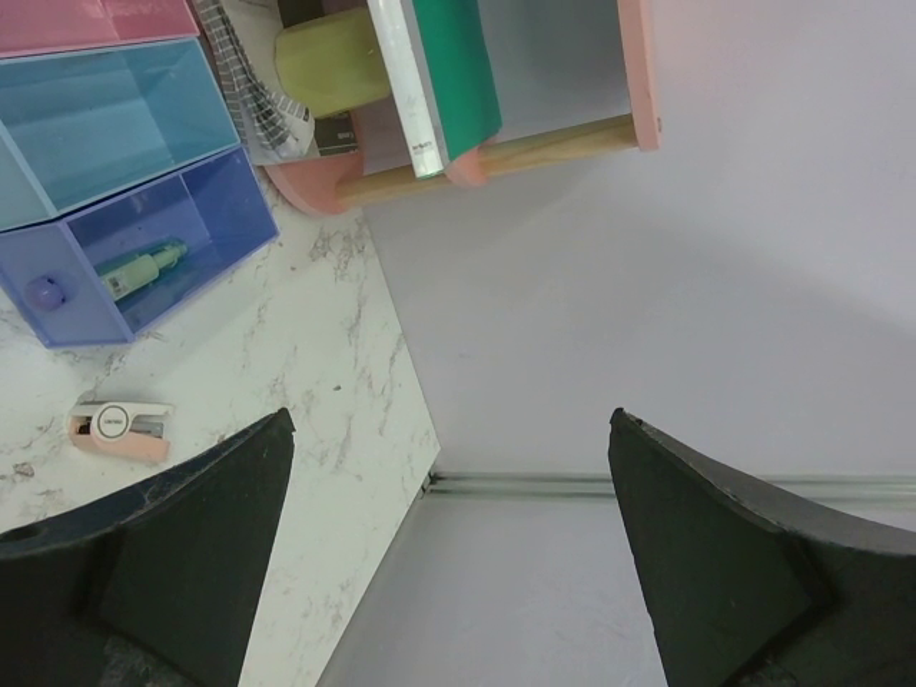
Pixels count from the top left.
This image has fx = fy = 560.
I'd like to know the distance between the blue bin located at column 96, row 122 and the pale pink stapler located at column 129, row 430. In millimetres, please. 215 mm
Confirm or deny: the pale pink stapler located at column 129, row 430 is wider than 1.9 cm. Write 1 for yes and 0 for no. 1
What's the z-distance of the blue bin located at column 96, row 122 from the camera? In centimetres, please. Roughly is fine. 39 cm
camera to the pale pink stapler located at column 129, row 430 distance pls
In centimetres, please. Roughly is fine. 37 cm
